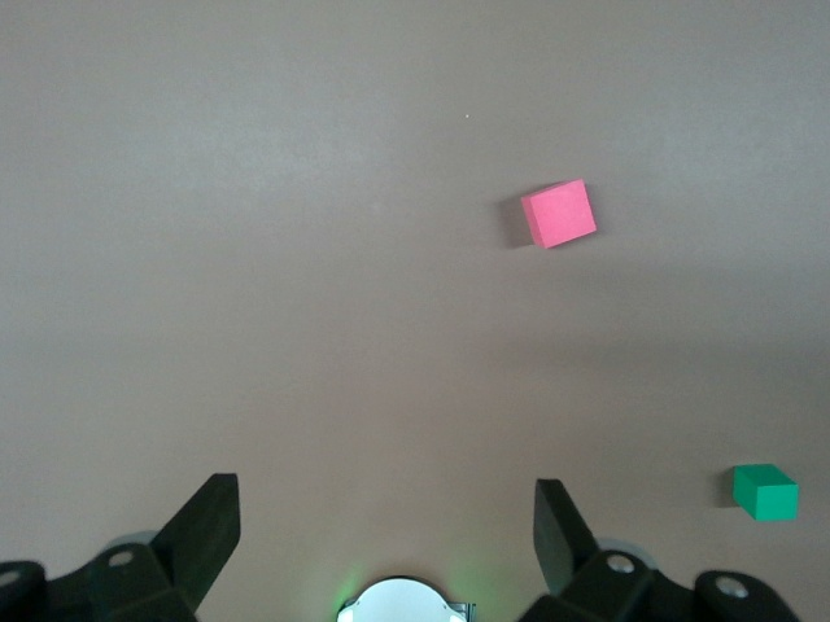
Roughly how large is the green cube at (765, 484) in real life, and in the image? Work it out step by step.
Real span ≈ 7.2 cm
Endpoints: (765, 464), (765, 520)
Span in pixels = 520 - 464 = 56 px
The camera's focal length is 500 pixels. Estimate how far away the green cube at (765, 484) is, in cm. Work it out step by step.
Distance from the camera = focal length × real span / span in pixels = 500 × 7.2 / 56 = 64.3 cm
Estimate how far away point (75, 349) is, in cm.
66.7
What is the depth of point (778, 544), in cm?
69.5
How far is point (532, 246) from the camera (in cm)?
61.4
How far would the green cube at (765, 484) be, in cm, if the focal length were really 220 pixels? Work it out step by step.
Distance from the camera = focal length × real span / span in pixels = 220 × 7.2 / 56 = 28.3 cm
